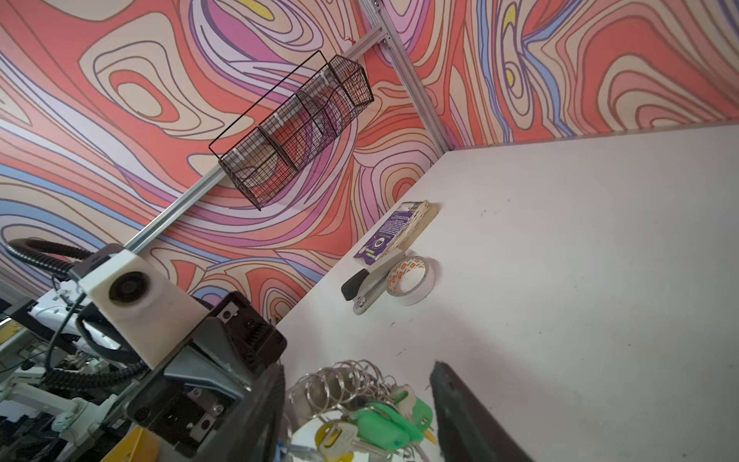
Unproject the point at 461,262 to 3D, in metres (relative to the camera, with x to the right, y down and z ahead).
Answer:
(0.184, 0.053, 0.445)

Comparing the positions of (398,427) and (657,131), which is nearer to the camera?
(398,427)

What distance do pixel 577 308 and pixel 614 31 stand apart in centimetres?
40.0

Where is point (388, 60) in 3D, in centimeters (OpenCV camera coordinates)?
(9.7, -45.6, 74.5)

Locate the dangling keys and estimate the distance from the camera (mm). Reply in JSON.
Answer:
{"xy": [384, 427], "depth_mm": 157}

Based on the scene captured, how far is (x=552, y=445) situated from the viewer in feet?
0.747

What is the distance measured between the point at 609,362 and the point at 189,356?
0.360 m

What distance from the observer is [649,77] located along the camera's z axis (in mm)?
389

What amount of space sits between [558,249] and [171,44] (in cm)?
82.4

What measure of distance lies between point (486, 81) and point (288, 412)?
70.8 cm

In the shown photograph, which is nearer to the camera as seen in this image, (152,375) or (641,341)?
(152,375)

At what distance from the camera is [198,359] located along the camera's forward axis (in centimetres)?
17.3

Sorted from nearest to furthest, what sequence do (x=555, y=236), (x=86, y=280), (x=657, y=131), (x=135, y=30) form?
(x=86, y=280) → (x=555, y=236) → (x=657, y=131) → (x=135, y=30)

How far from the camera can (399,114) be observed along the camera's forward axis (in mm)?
784

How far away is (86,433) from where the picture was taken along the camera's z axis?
35.15 inches

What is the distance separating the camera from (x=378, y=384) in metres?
0.167

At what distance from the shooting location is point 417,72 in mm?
755

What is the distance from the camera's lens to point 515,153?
0.572m
